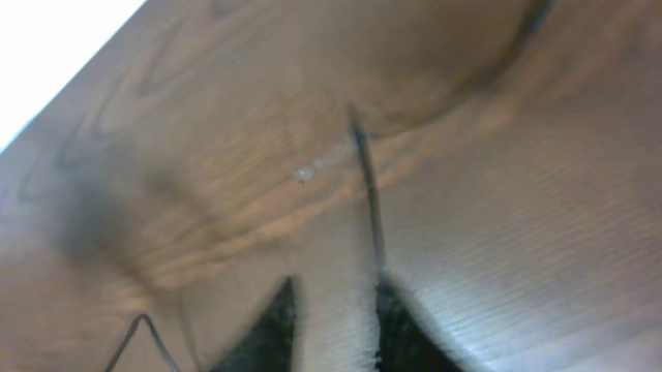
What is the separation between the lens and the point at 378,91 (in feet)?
0.945

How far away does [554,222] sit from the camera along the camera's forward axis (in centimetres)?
23.0

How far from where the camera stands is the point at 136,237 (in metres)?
0.408

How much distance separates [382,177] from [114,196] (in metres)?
0.354

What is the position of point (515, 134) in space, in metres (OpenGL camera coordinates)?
(0.136, 0.036, -0.242)

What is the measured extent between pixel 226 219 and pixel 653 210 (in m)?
0.342

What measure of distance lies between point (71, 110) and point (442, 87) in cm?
50.7

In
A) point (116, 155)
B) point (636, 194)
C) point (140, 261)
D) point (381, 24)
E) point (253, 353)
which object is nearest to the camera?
point (253, 353)

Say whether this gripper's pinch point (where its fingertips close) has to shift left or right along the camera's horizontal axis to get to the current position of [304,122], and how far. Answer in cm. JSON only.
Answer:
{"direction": "left", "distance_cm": 2.2}

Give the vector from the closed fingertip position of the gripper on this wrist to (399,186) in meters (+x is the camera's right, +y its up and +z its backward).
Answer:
(0.059, 0.033, -0.182)

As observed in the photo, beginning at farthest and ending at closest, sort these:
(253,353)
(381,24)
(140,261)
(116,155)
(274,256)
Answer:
(116,155)
(140,261)
(274,256)
(381,24)
(253,353)

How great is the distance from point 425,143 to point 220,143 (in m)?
0.213

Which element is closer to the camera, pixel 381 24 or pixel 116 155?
pixel 381 24

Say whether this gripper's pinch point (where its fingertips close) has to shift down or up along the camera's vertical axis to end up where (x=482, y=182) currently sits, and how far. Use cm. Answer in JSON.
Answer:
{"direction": "up", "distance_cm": 3.6}

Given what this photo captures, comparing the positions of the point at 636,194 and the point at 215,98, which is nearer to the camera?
the point at 636,194

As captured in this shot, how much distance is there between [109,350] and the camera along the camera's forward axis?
420 mm

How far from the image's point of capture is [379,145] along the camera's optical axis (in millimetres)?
285

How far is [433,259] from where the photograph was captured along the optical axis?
0.263m

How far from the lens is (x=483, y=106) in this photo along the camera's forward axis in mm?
252

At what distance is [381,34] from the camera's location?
28.9 centimetres

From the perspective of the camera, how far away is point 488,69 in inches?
9.92

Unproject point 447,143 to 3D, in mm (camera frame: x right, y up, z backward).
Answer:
(94, 32, -262)

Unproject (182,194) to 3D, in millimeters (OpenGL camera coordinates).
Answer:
(-164, -12, -379)

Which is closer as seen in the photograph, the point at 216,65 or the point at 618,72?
the point at 618,72

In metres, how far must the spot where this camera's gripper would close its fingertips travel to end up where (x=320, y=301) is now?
0.219

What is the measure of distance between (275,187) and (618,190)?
264mm

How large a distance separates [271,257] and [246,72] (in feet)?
0.627
